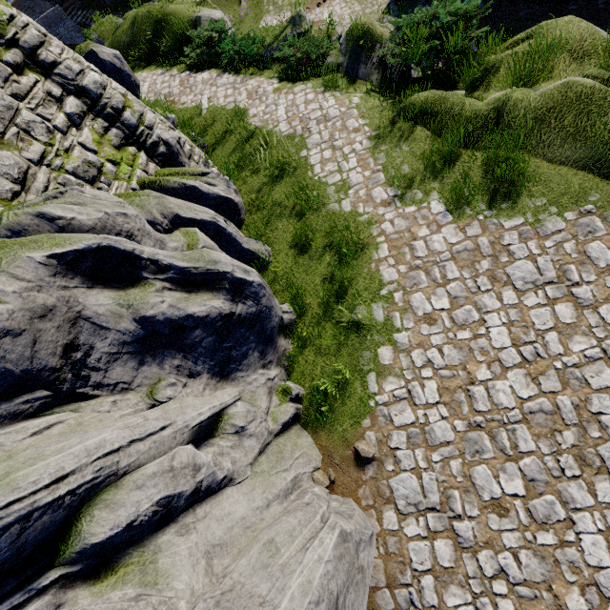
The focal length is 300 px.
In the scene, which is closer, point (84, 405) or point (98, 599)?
point (98, 599)

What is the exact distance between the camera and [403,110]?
7.10 m

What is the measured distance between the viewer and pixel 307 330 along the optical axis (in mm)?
5789

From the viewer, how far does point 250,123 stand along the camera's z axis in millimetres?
9570

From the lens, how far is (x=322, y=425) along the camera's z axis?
4984mm

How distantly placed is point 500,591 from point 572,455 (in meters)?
2.02

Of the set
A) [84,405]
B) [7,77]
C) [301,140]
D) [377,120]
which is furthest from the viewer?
[301,140]

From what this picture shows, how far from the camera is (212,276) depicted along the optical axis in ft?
13.4

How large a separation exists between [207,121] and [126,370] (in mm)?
10386

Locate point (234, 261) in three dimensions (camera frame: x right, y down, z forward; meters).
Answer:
(-1.03, -0.64, 4.49)

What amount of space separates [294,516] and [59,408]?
281 cm

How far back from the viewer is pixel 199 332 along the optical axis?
3992mm

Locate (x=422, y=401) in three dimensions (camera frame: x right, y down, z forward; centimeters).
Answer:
(187, 154, 484)

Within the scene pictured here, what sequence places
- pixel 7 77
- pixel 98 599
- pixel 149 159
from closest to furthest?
pixel 98 599, pixel 7 77, pixel 149 159

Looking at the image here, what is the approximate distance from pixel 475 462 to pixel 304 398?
269cm

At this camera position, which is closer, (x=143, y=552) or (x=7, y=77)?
(x=143, y=552)

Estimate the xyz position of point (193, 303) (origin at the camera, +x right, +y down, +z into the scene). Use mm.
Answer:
(-1435, -18, 3908)

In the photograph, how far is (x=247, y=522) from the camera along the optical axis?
3.55m

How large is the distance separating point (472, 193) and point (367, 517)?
231 inches

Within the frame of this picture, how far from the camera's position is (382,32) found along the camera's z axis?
920 cm

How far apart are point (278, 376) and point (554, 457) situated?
4089mm

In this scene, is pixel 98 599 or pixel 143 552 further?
pixel 143 552

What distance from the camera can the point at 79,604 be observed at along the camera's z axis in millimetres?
2547
